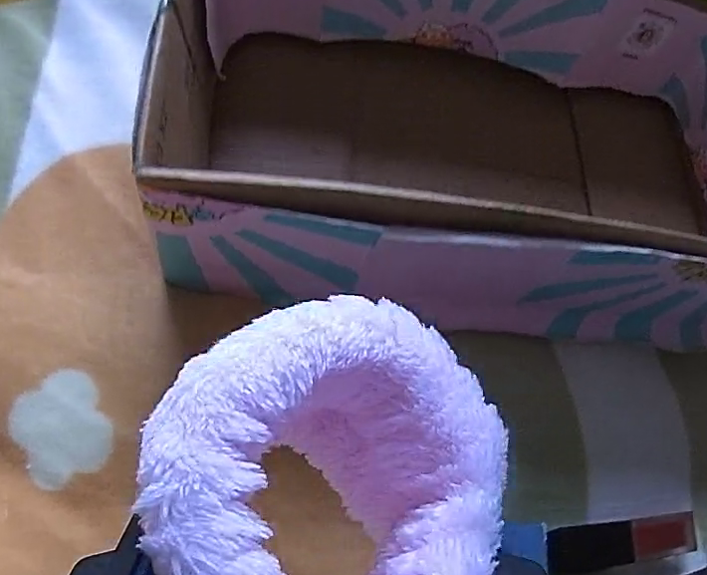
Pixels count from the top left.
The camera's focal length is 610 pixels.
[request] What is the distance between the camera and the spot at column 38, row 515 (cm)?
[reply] 17.9 cm.
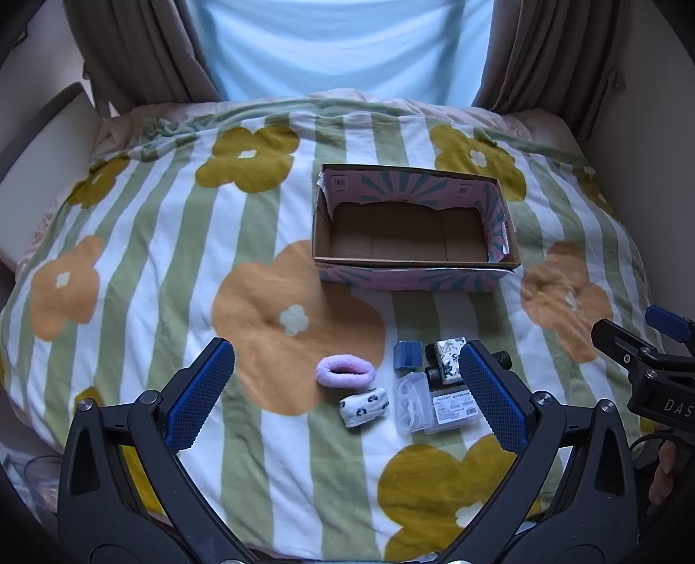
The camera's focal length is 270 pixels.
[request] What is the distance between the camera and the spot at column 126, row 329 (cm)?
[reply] 33.1 cm.
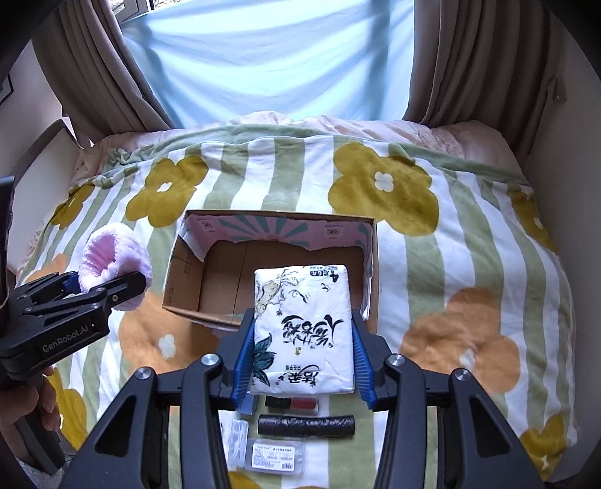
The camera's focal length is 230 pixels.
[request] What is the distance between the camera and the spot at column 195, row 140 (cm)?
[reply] 55.1 cm.
